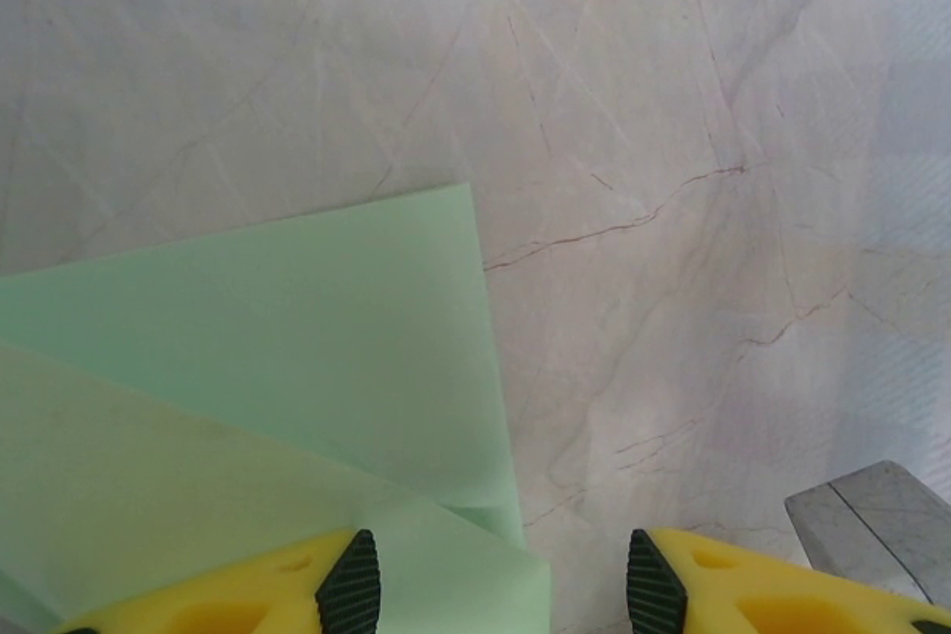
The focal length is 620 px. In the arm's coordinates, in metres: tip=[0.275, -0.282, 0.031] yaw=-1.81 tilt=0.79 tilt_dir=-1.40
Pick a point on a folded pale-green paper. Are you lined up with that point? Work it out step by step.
Folded pale-green paper: at (267, 324)
Going straight down, the gripper lands at: (438, 526)
Gap right in the picture ≈ -0.027 m
Gap up in the picture ≈ 0.038 m
Picture right, in the arm's axes = (cos(yaw), sin(yaw)) = (cos(-1.81), sin(-1.81)) = (-0.237, -0.972)
Picture up, in the arm's axes = (-sin(yaw), cos(yaw)) = (0.972, -0.237)
Move = gap right × picture right + gap up × picture up = -0.027 × (-0.237, -0.972) + 0.038 × (0.972, -0.237) = (0.043, 0.017) m
Target = tip + move = (0.275, -0.282) + (0.043, 0.017) = (0.318, -0.265) m
Length of the move = √(0.043² + 0.017²) = 0.046 m
Lined up (within 0.02 m)? 0.046 ≥ 0.02, so no
